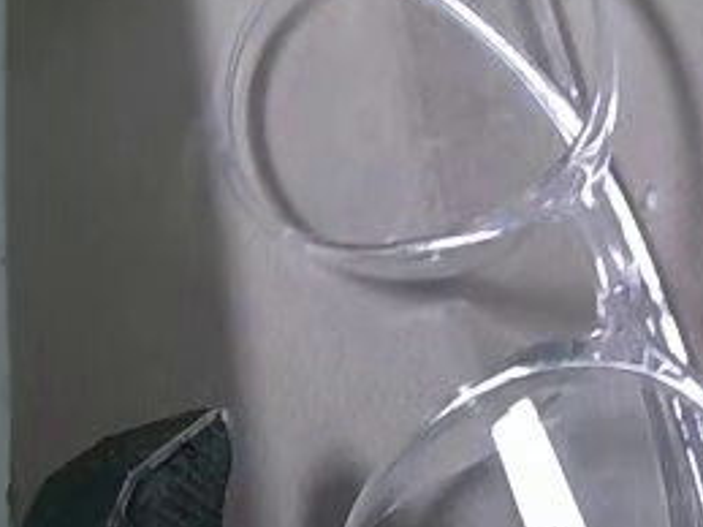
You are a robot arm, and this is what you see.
Q1. Tell me the distance from the viewpoint to the spot at [204, 433]. I need it in cm. Tell me briefly.
A1. Roughly 9.1 cm from the viewpoint.

Q2. Tell me the distance from the viewpoint to the spot at [316, 414]. I need it in cm. Tell me briefly.
A2. Roughly 12.2 cm from the viewpoint.

Q3. Tell me the distance from the viewpoint to the spot at [481, 99]. I need it in cm. Tell me briefly.
A3. Roughly 13.8 cm from the viewpoint.

Q4. Tell me the distance from the viewpoint to the spot at [381, 142]. I need it in cm. Tell me briefly.
A4. Roughly 13.7 cm from the viewpoint.

